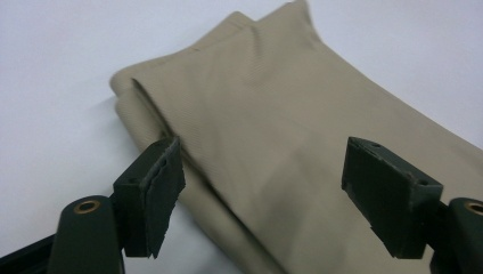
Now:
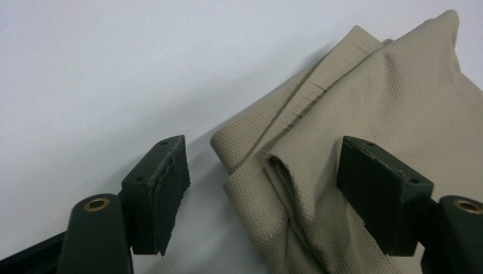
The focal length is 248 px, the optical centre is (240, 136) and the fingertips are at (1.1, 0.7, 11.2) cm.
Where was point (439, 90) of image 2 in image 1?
[301, 52]
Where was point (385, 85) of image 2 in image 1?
[253, 48]
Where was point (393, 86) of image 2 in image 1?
[261, 48]
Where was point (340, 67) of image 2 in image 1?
[218, 38]
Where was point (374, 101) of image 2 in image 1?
[246, 59]
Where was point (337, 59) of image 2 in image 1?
[218, 33]
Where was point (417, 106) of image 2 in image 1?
[283, 63]
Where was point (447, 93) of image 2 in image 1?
[309, 54]
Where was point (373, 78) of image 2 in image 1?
[244, 43]
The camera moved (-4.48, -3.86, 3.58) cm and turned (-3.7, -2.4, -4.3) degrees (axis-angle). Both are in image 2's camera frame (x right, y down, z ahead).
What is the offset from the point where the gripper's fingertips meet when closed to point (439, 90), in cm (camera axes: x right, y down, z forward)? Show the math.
In image 1: (301, 52)
Lens distortion: small
With the camera's turn undone = (301, 52) rotated by (3.7, 2.4, 4.3) degrees = (321, 38)
Shift in x = 321 - 439 = -118 px
Pixels from centre = 321 - 240 = 81 px
Depth = (focal length * move right - pixels from centre * move ahead) / shift = (248 * (-4.48) - 81 * 3.58) / (-118) = (-1111.04 - 289.98) / (-118) = -1401.02 / (-118) = 11.9 cm
Right of the camera ~ 9.7 cm
Down from the camera ~ -2.2 cm
From the fingertips = (right, down, depth) - fingertips = (9.7, -2.2, 11.9) - (1.1, 0.7, 11.2) = (8.6, -2.9, 0.7) cm
Between the fingers? no
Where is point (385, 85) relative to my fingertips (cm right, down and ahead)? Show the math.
In image 1: (253, 48)
Lens distortion: small
With the camera's turn undone = (253, 48) rotated by (3.7, 2.4, 4.3) degrees = (271, 31)
Shift in x = 271 - 385 = -114 px
Pixels from centre = 271 - 240 = 31 px
Depth = (focal length * move right - pixels from centre * move ahead) / shift = (248 * (-4.48) - 31 * 3.58) / (-114) = (-1111.04 - 110.98) / (-114) = -1222.02 / (-114) = 10.7 cm
Right of the camera = (x - centre x) * depth / focal length = (385 - 240) * 10.7 / 248 = 6.3 cm
Down from the camera = (y - centre y) * depth / focal length = (85 - 136) * 10.7 / 248 = -2.2 cm
From the fingertips = (right, down, depth) - fingertips = (6.3, -2.2, 10.7) - (1.1, 0.7, 11.2) = (5.2, -2.9, -0.5) cm
Between the fingers? no
